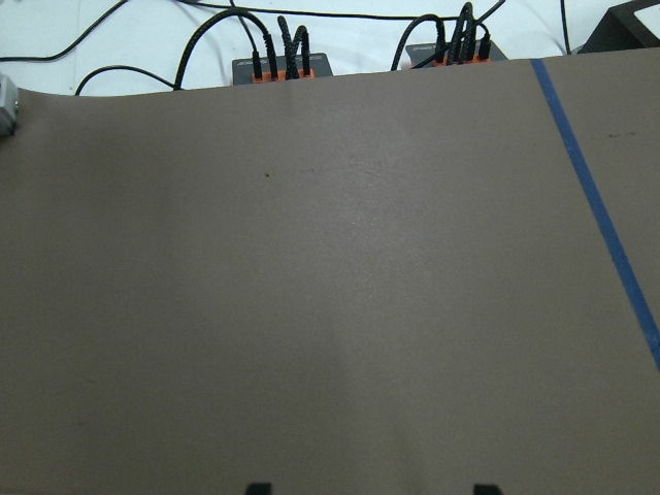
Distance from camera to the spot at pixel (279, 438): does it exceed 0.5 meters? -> no
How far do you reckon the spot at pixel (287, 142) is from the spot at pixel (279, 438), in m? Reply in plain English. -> Straight line: 0.19 meters.
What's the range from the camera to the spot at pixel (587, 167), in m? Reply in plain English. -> It's 0.33 meters away.
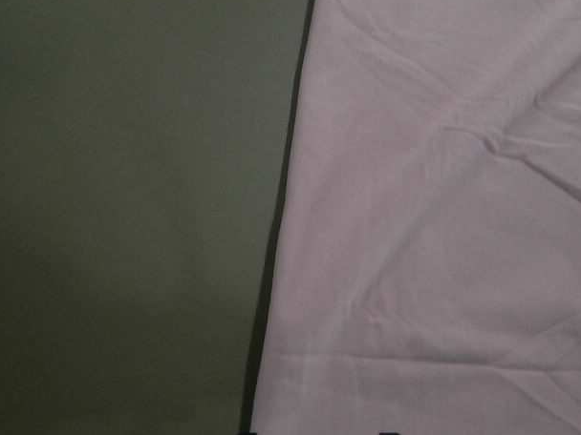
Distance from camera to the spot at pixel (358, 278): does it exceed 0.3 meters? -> no
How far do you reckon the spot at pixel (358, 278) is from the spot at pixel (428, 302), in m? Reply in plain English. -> Straight line: 0.04 meters.
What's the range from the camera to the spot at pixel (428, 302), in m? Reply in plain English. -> It's 0.23 meters away.
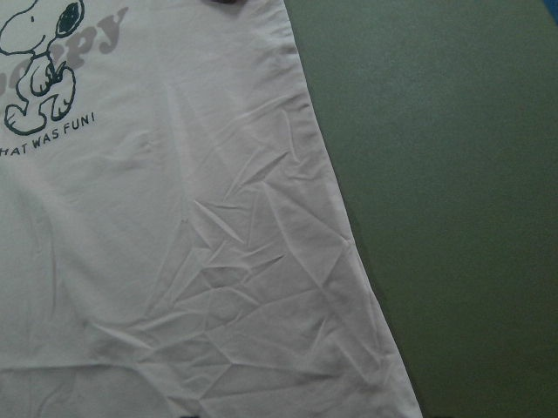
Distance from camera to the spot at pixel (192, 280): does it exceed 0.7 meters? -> no
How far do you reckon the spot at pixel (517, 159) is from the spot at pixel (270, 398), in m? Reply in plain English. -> Straight line: 0.21 meters.
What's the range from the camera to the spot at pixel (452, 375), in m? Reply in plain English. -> It's 0.22 meters away.
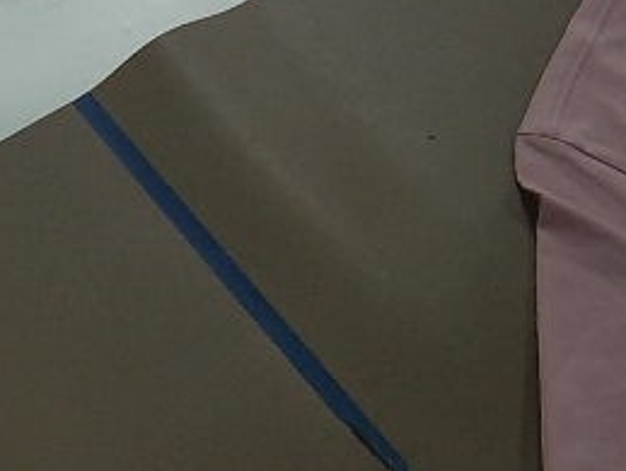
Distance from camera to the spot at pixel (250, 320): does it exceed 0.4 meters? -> yes
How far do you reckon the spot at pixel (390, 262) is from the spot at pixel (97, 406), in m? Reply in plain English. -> Straight line: 0.14 meters.
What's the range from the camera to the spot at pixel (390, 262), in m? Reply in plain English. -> It's 0.50 meters away.
